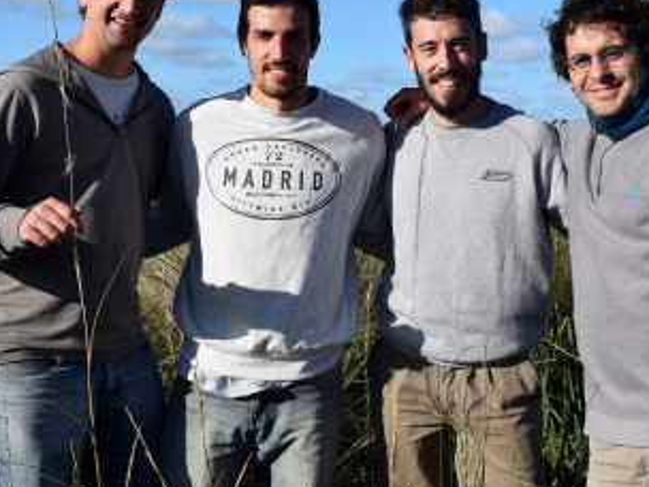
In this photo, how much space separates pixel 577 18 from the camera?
2.16 m

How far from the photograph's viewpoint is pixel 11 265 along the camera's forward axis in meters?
2.34

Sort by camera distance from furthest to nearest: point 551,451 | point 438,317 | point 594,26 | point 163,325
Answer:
point 163,325
point 551,451
point 438,317
point 594,26

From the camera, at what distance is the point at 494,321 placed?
250cm

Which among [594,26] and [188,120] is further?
[188,120]

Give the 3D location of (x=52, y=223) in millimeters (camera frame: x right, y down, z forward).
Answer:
(-593, -45, 1817)

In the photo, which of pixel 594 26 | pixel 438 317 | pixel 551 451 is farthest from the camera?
pixel 551 451

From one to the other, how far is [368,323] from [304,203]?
1633 mm

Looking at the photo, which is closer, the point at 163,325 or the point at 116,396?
the point at 116,396

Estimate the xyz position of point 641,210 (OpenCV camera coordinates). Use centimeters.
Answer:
(76, -8, 199)

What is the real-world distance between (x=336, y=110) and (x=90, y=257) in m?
0.87

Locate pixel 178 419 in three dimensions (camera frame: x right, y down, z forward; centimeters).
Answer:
(-44, 53, 254)

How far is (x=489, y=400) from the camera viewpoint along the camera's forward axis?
240 cm

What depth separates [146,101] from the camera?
2.57 meters

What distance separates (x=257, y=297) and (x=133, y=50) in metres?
0.85

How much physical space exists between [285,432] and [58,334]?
0.71 metres

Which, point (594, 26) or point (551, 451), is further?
point (551, 451)

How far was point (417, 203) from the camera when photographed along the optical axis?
8.48 ft

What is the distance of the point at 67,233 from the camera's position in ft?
6.01

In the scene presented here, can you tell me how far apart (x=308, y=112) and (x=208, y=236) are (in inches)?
19.3

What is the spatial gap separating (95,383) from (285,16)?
1.22m

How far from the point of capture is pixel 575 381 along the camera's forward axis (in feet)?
12.2

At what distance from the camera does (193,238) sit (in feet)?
8.59
